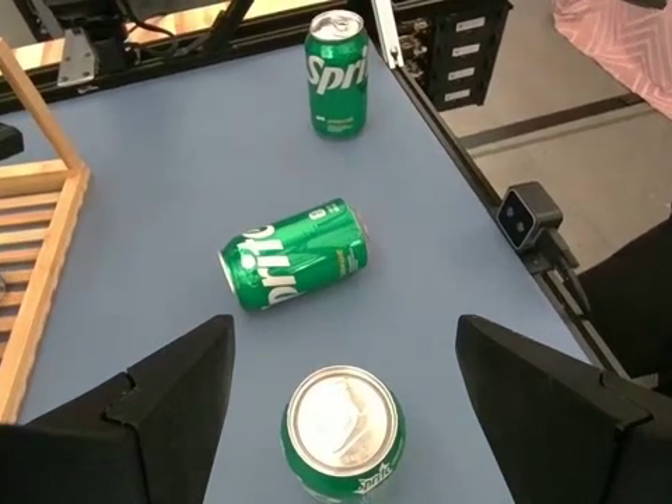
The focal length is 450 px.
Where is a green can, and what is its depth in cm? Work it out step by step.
Location: (338, 37)
Opposite edges: (308, 74), (366, 74)
Apparent size = 366 − 308 = 58 px
True size ≈ 6.1 cm
Distance from the camera = focal length × true size ÷ apparent size = 450 × 6.1 ÷ 58 = 47.3 cm
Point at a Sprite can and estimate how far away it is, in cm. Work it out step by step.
Location: (345, 422)
Opposite edges: (280, 434), (405, 434)
Apparent size = 405 − 280 = 125 px
True size ≈ 6.2 cm
Distance from the camera = focal length × true size ÷ apparent size = 450 × 6.2 ÷ 125 = 22.3 cm
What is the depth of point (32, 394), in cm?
38.0
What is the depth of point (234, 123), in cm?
58.5
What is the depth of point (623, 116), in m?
1.904
